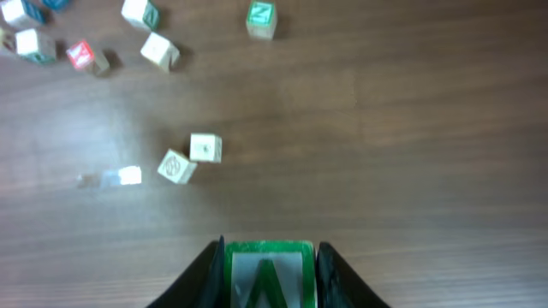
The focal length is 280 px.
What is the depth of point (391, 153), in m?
0.324
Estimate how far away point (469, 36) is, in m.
0.328
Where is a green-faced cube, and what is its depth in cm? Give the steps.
Pixel: (35, 43)
Endpoints: (35, 30), (35, 62)
Apparent size = 62 − 30 = 32 px
Actual size ≈ 4.3 cm
Distance from the camera = focal length × actual size ÷ apparent size = 280 × 4.3 ÷ 32 = 37.6 cm
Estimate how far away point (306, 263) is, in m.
0.085
